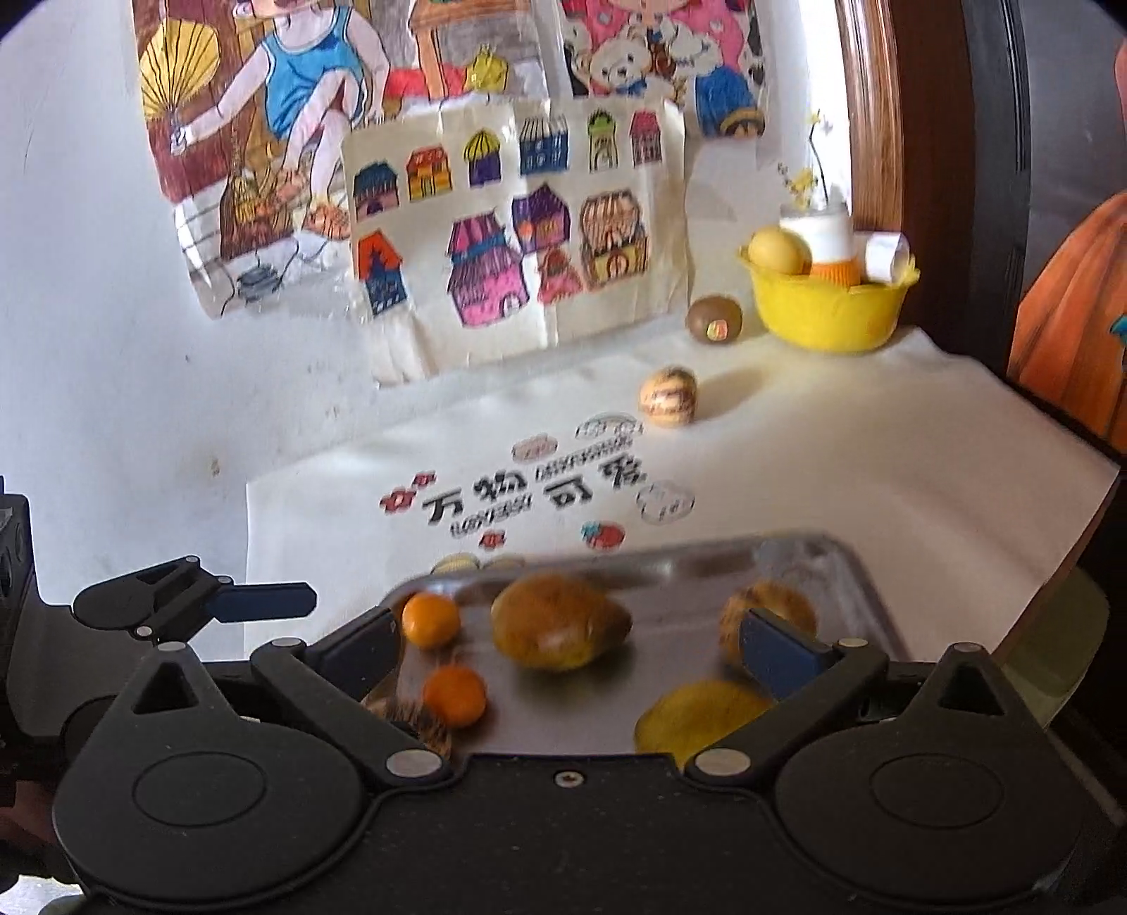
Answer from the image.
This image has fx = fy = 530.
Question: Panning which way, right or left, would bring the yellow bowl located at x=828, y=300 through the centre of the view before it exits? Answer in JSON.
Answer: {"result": "right"}

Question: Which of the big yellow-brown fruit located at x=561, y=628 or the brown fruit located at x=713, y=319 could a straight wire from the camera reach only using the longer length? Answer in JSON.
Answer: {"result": "the brown fruit"}

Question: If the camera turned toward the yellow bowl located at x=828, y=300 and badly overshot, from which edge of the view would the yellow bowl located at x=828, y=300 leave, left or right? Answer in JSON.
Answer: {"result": "left"}

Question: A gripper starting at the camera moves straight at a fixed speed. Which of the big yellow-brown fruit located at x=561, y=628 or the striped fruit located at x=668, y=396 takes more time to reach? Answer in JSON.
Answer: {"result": "the striped fruit"}

